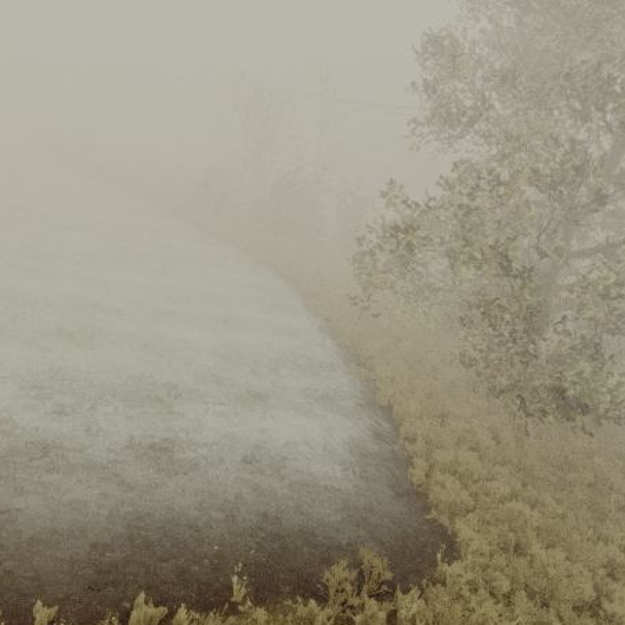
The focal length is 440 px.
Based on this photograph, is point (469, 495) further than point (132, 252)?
No

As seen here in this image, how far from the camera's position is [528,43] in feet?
36.6

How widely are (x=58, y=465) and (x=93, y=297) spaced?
28.3 ft

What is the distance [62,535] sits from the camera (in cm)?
690

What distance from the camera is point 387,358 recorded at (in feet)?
50.7

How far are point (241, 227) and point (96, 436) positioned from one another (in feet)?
76.2

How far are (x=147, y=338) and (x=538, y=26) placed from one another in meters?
14.7

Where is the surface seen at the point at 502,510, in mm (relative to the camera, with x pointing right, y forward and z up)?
(3690, 9185, -3790)

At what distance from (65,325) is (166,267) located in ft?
26.9

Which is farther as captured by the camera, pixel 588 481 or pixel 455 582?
pixel 588 481

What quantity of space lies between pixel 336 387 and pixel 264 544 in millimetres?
6207

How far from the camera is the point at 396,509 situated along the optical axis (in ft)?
30.9

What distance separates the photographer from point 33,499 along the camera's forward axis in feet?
24.0

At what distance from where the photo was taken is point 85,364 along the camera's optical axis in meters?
11.4

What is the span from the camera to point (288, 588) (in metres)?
7.14

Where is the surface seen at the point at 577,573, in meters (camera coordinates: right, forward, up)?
(4.51, 8.20, -4.38)

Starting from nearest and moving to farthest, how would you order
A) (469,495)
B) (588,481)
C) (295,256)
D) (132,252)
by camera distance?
(469,495), (588,481), (132,252), (295,256)

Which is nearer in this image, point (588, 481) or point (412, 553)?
point (412, 553)

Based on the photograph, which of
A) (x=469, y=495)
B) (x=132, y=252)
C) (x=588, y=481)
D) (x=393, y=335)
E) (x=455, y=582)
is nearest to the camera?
(x=455, y=582)

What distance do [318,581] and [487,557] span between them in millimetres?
3103

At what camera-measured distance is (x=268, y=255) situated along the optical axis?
24416 millimetres

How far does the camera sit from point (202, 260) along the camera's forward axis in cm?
2289

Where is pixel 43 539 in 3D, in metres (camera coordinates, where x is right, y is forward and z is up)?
(-3.89, 6.75, -3.23)
